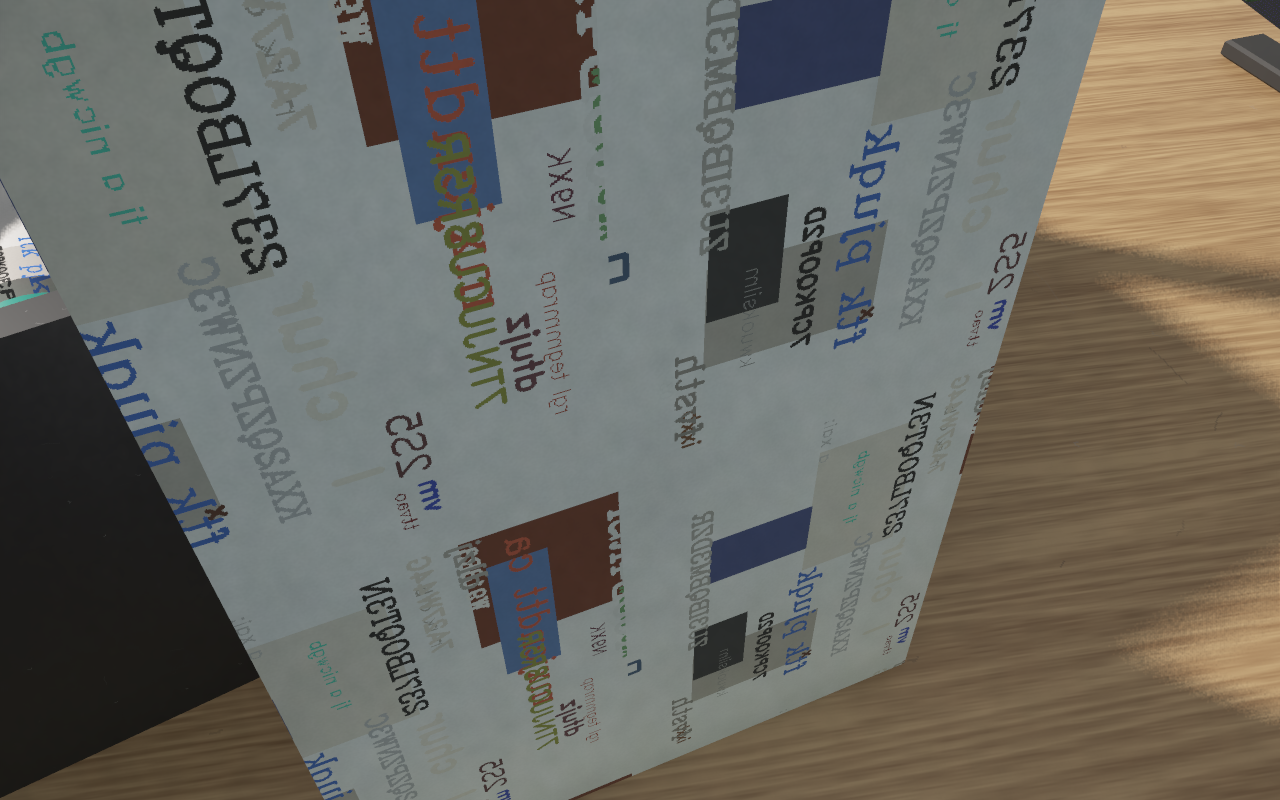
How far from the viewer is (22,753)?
338mm

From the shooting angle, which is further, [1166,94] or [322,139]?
[1166,94]

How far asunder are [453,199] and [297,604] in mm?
102

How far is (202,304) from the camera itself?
0.17 metres

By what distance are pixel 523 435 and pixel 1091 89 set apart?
58.5 cm

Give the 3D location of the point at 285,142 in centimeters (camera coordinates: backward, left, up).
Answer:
(-15.6, 5.3, 3.9)

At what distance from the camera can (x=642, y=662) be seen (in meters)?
0.30

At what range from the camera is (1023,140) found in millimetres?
220

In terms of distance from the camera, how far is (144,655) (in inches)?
13.35

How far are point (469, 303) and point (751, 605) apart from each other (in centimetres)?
15.1

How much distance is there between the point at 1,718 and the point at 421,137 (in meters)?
0.27

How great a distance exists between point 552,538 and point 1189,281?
42.1cm

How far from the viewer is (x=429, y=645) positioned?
253 mm

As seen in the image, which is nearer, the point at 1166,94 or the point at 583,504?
the point at 583,504

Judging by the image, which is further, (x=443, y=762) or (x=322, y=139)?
(x=443, y=762)

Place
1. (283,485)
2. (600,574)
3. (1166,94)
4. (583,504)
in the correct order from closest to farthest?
1. (283,485)
2. (583,504)
3. (600,574)
4. (1166,94)

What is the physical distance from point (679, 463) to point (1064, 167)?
1.489 ft

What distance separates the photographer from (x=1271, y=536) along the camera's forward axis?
41.2cm

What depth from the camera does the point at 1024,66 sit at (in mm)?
206

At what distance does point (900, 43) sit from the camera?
0.19 m

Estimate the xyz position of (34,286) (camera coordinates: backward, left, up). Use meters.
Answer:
(-0.407, 0.237, 0.044)

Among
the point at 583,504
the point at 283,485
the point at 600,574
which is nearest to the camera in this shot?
the point at 283,485

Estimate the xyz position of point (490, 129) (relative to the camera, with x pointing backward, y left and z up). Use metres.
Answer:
(-0.168, 0.024, 0.044)
